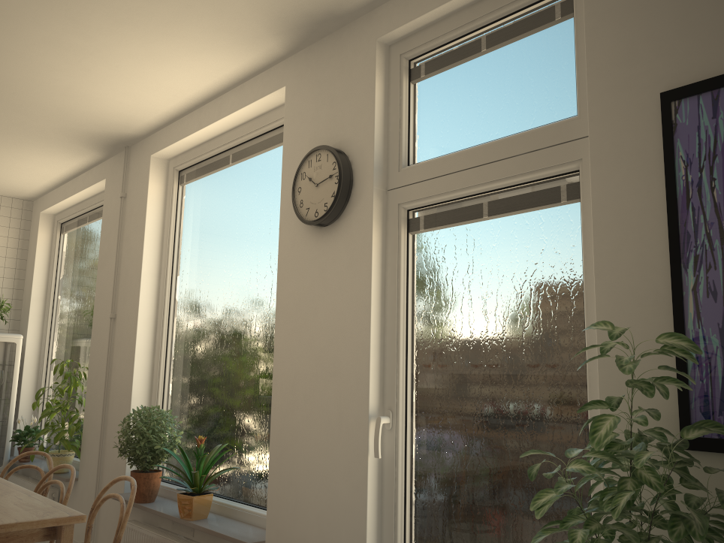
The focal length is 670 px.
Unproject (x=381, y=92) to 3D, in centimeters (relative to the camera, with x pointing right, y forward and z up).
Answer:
(8, 292, 79)

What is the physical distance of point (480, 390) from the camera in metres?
2.43

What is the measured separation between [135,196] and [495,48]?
2970 mm

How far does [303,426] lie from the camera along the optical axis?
9.73 feet

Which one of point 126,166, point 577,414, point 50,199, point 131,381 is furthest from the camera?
point 50,199

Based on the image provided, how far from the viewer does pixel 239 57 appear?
3.44 m

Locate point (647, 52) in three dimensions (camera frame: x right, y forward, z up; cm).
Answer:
(85, 199, 66)

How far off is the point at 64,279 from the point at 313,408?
399cm

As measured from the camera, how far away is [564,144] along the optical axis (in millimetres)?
2257

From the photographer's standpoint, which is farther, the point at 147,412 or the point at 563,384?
the point at 147,412

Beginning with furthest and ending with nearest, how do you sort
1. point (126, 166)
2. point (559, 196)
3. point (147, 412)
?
point (126, 166) > point (147, 412) > point (559, 196)

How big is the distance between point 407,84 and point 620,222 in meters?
1.27

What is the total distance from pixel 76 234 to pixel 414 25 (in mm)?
4227

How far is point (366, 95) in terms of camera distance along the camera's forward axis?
293cm

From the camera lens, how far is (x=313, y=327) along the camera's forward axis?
300cm

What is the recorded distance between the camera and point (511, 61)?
251 centimetres

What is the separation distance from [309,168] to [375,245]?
536 mm

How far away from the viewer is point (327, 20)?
3.07 m

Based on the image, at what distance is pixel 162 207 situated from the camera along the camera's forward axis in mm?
4567

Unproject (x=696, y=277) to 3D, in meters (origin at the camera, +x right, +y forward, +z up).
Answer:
(0.90, 1.79, -0.02)

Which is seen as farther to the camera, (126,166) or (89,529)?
(126,166)

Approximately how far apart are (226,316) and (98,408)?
1.47 metres

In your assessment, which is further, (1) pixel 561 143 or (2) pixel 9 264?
(2) pixel 9 264
